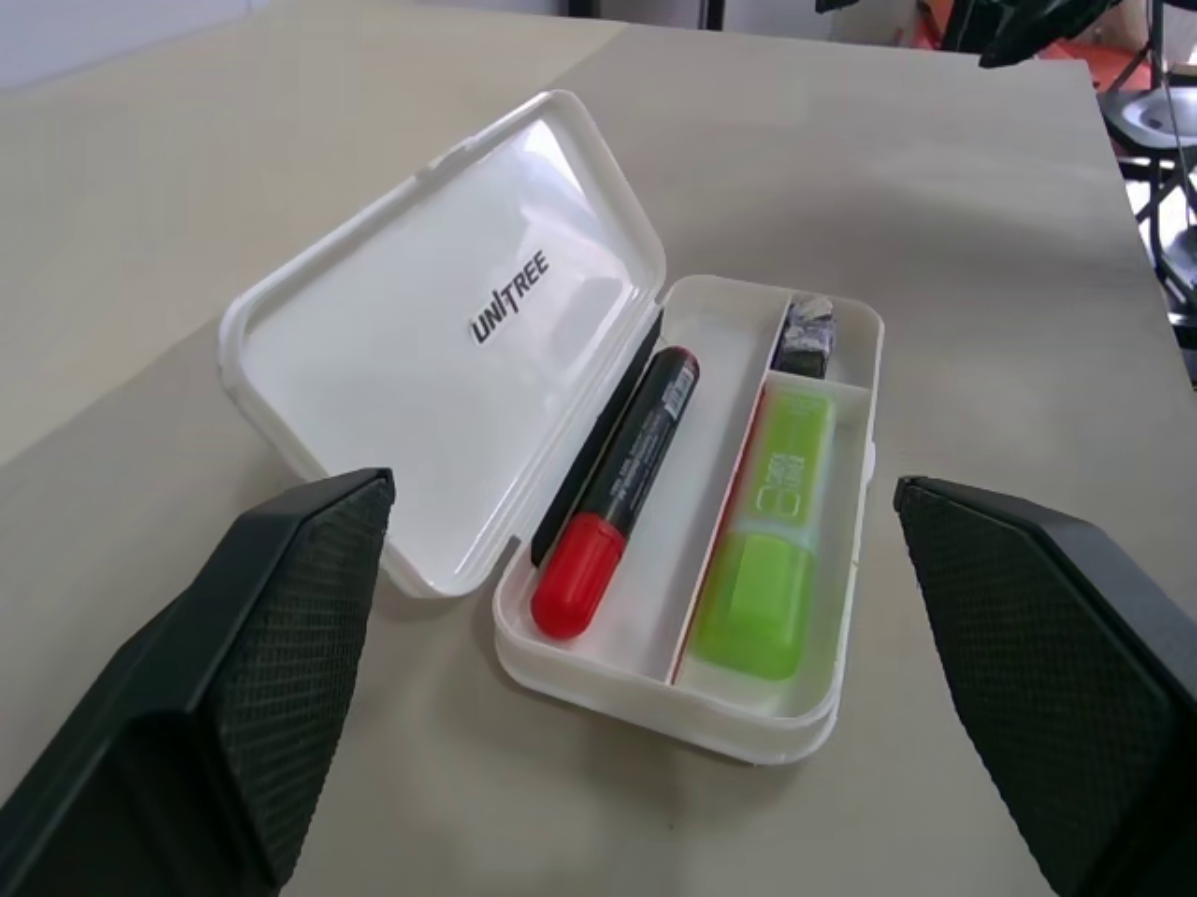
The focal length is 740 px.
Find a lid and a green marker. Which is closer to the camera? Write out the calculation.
Lid: pixel (446, 344), depth ≈ 20.7 cm
Green marker: pixel (754, 602), depth ≈ 18.0 cm
Comparison: 18.0 < 20.7
Answer: green marker
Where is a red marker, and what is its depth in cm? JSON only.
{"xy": [584, 561], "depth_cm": 19.2}
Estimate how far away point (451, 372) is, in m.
0.21
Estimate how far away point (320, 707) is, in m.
0.08
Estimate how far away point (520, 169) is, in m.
0.25
